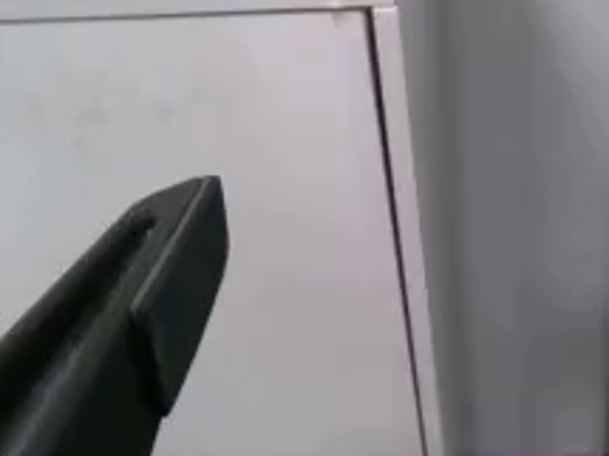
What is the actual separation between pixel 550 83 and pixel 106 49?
1.437ft

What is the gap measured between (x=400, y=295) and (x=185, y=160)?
0.136m

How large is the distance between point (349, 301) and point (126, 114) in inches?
6.01

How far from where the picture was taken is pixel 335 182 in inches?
18.48

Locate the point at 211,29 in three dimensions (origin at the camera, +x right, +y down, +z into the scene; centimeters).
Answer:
(-3.8, -8.7, 42.8)

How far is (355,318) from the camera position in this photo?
0.526 m

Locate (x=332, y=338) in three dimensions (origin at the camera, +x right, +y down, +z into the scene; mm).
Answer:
(18, 63, 537)

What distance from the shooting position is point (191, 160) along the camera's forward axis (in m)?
0.472

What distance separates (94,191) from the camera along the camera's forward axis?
1.614 feet

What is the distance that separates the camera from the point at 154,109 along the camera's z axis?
1.498 ft

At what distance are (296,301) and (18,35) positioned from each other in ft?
0.622

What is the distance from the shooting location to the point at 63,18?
1.425 feet

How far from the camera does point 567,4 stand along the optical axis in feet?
2.355

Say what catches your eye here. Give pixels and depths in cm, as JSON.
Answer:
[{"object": "white cabinet", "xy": [287, 341], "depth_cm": 54.2}]

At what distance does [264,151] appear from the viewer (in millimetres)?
463
